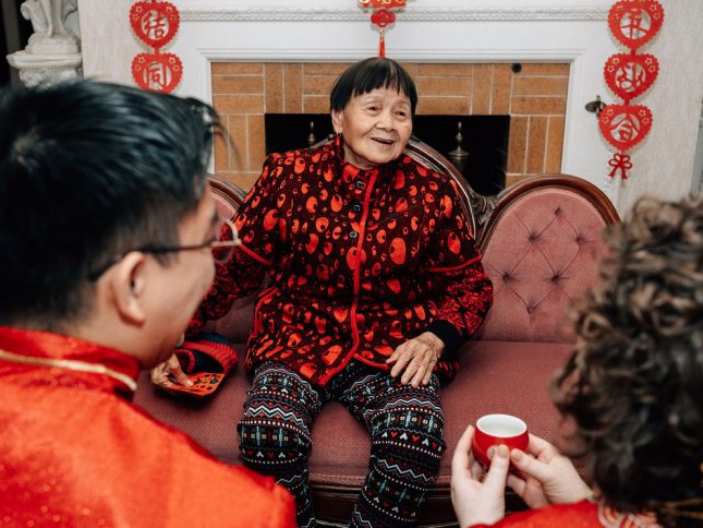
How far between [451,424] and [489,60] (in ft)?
7.63

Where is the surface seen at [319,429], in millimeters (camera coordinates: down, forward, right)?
(383, 1690, -73)

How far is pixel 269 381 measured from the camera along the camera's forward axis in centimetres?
171

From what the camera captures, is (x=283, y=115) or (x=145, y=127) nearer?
(x=145, y=127)

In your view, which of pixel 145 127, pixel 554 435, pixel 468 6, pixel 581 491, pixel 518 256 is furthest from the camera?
pixel 468 6

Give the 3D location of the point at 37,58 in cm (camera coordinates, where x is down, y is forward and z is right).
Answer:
(-98, 348, -149)

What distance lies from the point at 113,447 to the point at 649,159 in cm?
335

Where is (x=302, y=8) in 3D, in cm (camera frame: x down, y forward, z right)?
(-122, 348, -23)

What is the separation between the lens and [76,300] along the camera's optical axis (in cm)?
83

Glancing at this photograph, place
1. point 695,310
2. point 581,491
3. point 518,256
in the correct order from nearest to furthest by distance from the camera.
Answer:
point 695,310
point 581,491
point 518,256

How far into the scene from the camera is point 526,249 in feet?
7.14

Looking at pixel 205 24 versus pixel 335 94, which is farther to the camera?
pixel 205 24

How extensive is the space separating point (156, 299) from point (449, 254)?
1116 millimetres

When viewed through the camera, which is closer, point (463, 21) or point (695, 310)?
point (695, 310)

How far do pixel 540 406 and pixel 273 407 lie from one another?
66cm

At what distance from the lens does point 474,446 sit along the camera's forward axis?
1.25 metres

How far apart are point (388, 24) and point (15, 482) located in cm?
307

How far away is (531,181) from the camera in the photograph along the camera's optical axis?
2.22 m

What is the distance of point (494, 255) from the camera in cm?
219

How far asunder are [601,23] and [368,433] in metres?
2.58

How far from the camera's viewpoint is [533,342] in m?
2.19

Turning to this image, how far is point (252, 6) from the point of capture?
11.5 feet

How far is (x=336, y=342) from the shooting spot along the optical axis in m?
1.82
